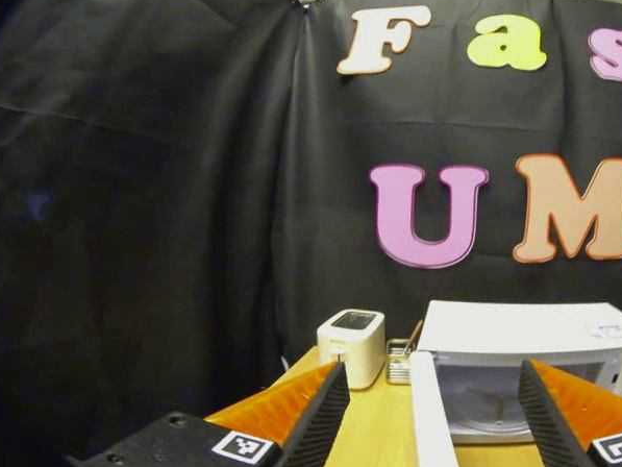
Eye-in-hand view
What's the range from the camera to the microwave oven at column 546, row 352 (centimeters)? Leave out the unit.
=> 31.6
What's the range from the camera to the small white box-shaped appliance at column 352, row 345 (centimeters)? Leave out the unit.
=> 61.8
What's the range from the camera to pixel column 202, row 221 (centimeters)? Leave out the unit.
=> 73.0
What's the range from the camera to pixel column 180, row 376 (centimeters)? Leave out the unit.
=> 63.4
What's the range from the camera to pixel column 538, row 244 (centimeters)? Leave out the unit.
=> 64.5
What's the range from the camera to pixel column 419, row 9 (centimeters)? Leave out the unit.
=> 77.7
